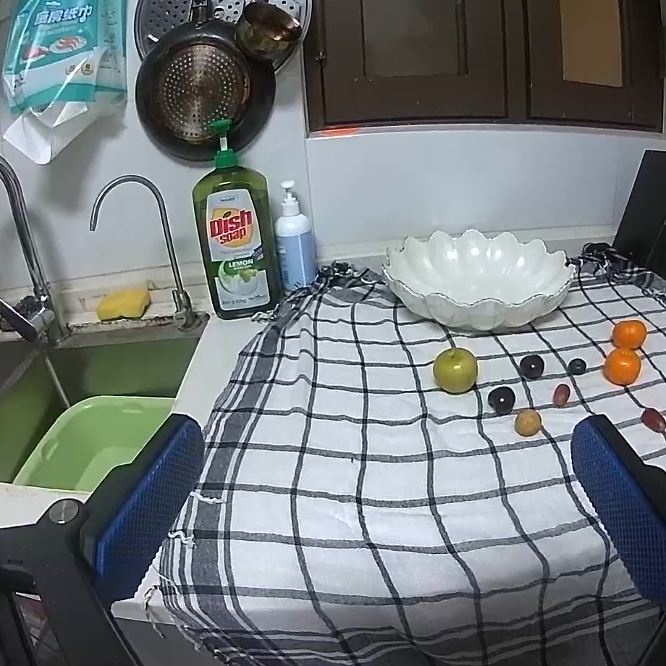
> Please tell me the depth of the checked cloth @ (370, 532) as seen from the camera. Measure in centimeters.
Roughly 30.8 centimeters.
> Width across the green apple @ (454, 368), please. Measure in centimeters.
4.7 centimeters
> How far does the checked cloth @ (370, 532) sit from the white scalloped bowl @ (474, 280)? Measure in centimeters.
It comes to 48.4 centimeters.
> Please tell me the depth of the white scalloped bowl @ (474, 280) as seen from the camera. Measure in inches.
28.3 inches, roughly.
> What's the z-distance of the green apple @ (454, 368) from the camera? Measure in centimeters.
About 45.4 centimeters.
